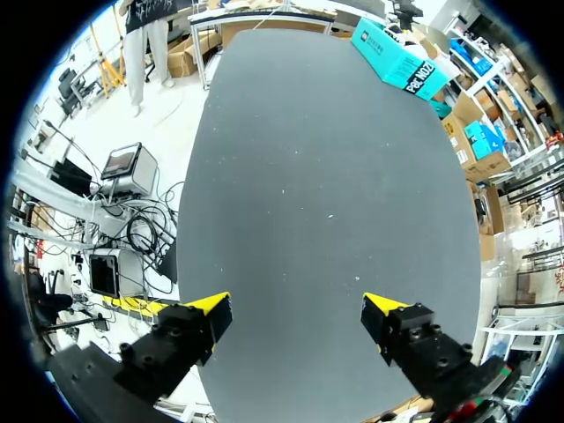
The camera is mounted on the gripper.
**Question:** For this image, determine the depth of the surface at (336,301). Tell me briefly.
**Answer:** Maybe 237 mm.

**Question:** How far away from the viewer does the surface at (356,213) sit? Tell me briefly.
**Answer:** The surface at (356,213) sits about 269 mm away.

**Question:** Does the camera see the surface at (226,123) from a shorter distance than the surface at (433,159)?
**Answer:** Yes

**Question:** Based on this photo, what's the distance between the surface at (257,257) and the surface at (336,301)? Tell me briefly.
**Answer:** I get 123 mm.

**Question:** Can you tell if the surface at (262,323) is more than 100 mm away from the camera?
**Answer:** Yes

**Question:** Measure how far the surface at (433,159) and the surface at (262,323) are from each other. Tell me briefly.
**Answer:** They're about 498 mm apart.

